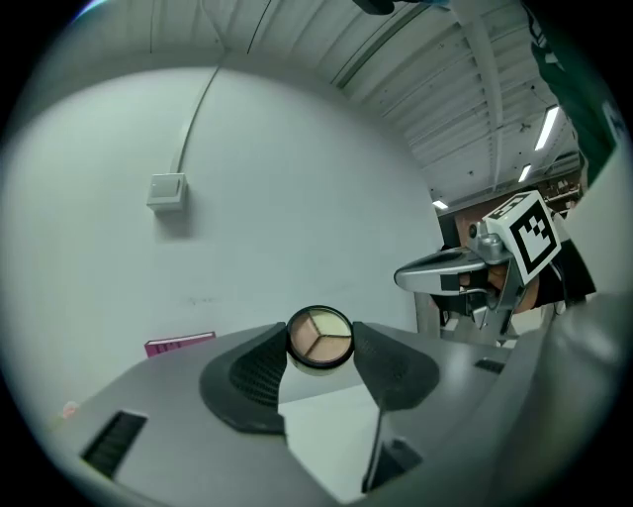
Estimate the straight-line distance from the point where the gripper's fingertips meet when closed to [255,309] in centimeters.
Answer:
30.2

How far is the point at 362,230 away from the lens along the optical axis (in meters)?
0.60

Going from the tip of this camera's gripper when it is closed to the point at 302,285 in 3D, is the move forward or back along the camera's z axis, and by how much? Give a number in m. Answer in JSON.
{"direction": "forward", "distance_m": 0.314}

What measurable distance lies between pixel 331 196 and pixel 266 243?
31.2 centimetres

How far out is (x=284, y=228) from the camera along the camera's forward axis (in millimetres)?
427

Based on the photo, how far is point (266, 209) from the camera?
0.41 m

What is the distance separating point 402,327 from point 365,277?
370 mm

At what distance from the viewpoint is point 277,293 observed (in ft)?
1.26

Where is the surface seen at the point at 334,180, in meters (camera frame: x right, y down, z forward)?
(0.075, -0.295, 0.572)

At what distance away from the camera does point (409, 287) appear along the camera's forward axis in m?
0.16

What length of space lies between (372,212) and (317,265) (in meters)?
0.40

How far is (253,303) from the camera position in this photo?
34.8cm

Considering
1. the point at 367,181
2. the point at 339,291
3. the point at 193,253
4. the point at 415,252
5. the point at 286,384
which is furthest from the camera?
the point at 415,252

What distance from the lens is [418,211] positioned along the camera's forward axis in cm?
100.1

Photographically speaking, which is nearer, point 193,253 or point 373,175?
point 193,253

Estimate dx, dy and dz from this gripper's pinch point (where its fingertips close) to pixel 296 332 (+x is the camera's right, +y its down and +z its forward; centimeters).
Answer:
(-2.1, -0.1, -1.9)

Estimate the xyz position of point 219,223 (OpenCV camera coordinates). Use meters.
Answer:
(-0.248, -0.075, 0.337)

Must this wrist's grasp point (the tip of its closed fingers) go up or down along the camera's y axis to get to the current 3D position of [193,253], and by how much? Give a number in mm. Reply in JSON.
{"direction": "up", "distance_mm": 52}

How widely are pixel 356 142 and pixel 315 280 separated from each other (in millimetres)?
827

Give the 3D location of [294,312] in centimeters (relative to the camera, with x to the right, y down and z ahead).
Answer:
(-6.2, 16.7, 39.6)

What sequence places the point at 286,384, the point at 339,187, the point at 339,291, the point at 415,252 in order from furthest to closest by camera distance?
1. the point at 415,252
2. the point at 339,187
3. the point at 339,291
4. the point at 286,384

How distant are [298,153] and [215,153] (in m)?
0.29

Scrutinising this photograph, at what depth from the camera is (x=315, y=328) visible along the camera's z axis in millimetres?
93

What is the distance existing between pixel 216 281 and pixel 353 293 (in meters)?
0.43

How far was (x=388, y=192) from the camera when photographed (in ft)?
2.58

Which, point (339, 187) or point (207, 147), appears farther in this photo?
point (339, 187)

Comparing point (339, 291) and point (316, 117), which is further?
point (316, 117)
